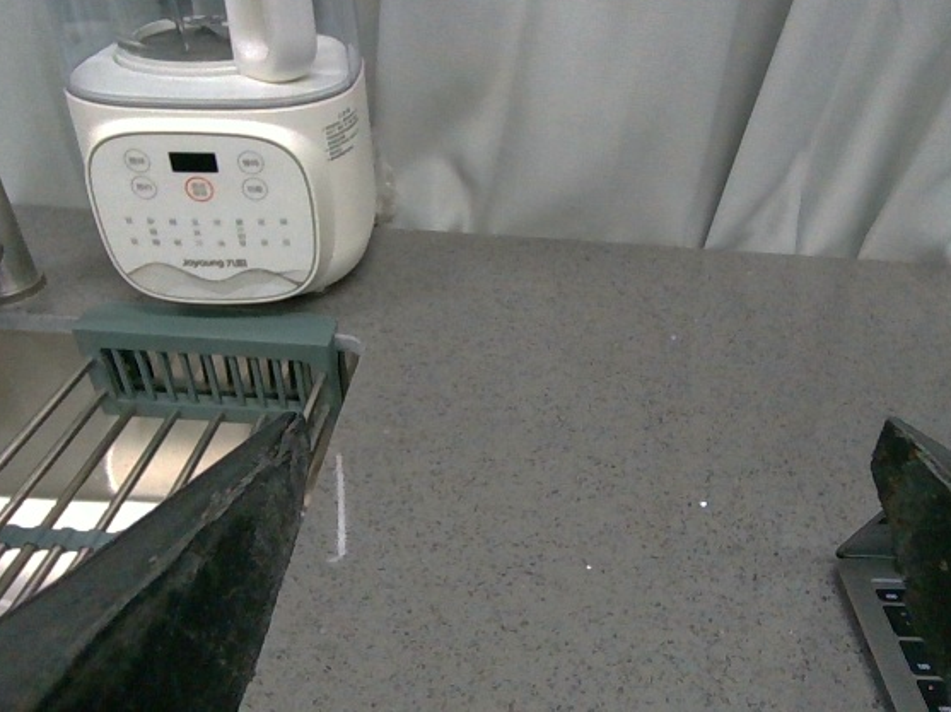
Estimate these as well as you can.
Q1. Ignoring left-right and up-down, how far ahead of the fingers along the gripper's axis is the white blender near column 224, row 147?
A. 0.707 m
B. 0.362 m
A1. B

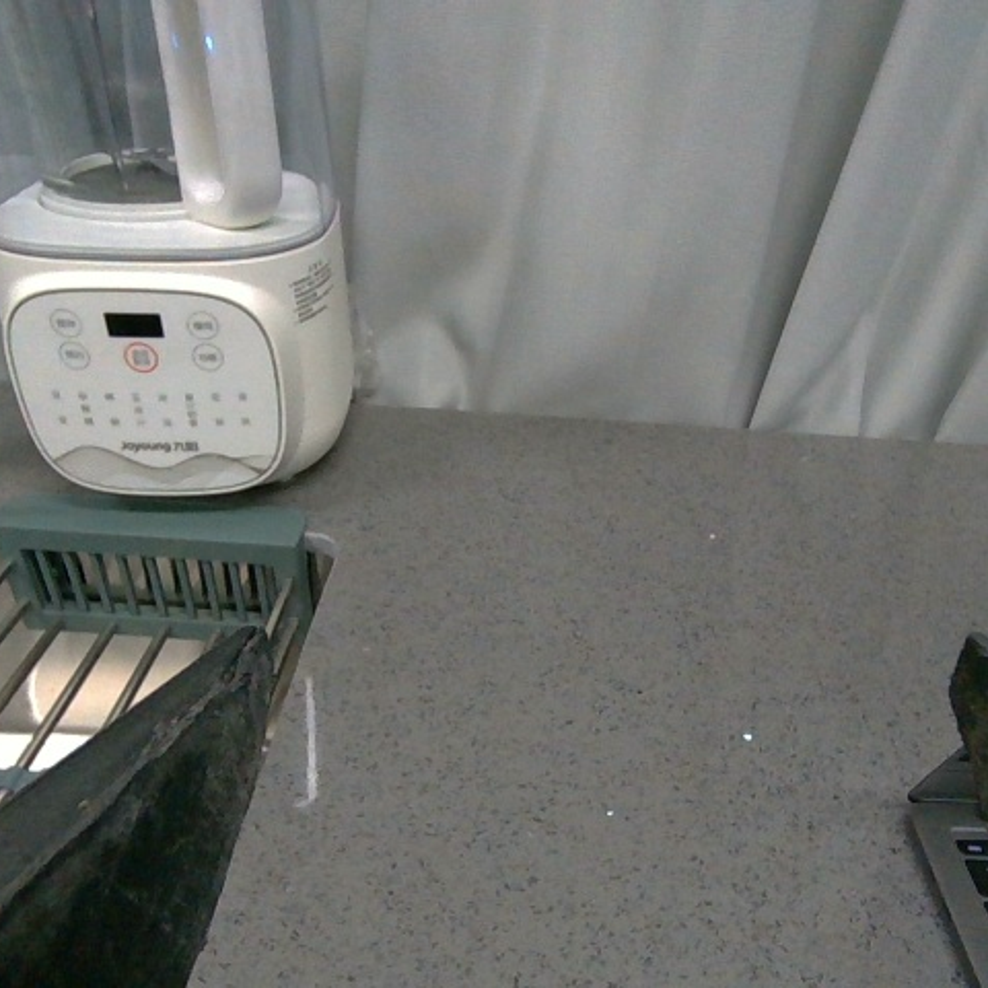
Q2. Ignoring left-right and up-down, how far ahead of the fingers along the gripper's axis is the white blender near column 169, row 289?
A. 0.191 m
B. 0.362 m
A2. B

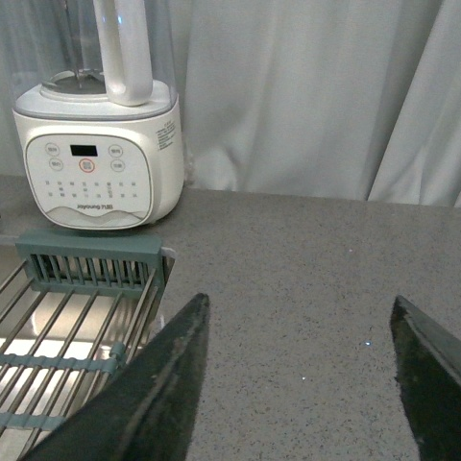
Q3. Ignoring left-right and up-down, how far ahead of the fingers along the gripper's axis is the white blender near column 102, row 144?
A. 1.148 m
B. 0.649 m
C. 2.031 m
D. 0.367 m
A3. D

